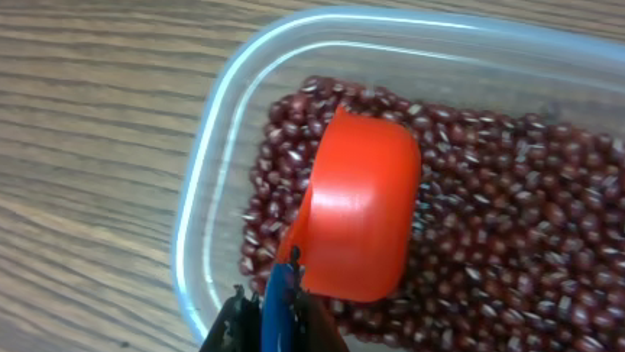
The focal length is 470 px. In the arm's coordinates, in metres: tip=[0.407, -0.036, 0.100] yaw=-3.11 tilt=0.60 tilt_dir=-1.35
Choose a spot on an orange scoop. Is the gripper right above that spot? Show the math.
Orange scoop: at (349, 228)
Going straight down, the gripper lands at: (324, 272)
Offset right in the picture ≈ 0.013 m
Offset up in the picture ≈ 0.019 m
Picture right, in the arm's axes = (cos(yaw), sin(yaw)) = (cos(-3.11), sin(-3.11)) = (-1.000, -0.032)
Picture up, in the arm's axes = (-sin(yaw), cos(yaw)) = (0.032, -1.000)
Move = offset right × picture right + offset up × picture up = 0.013 × (-1.000, -0.032) + 0.019 × (0.032, -1.000) = (-0.012, -0.019) m
New position = tip + move = (0.407, -0.036) + (-0.012, -0.019) = (0.395, -0.055) m
Distance to move = √((-0.012)² + (-0.019)²) = 0.022 m
Lined up (within 0.02 m)? 0.022 ≥ 0.02, so no
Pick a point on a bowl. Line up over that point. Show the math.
Bowl: at (469, 61)
Going straight down, the gripper lands at: (324, 272)
Offset right in the picture ≈ 0.048 m
Offset up in the picture ≈ 0.068 m
Picture right, in the arm's axes = (cos(yaw), sin(yaw)) = (cos(-3.11), sin(-3.11)) = (-1.000, -0.032)
Picture up, in the arm's axes = (-sin(yaw), cos(yaw)) = (0.032, -1.000)
Move = offset right × picture right + offset up × picture up = 0.048 × (-1.000, -0.032) + 0.068 × (0.032, -1.000) = (-0.046, -0.070) m
New position = tip + move = (0.407, -0.036) + (-0.046, -0.070) = (0.361, -0.106) m
Distance to move = √((-0.046)² + (-0.070)²) = 0.084 m
Lined up to begin with (within 0.02 m)? 0.084 ≥ 0.02, so no
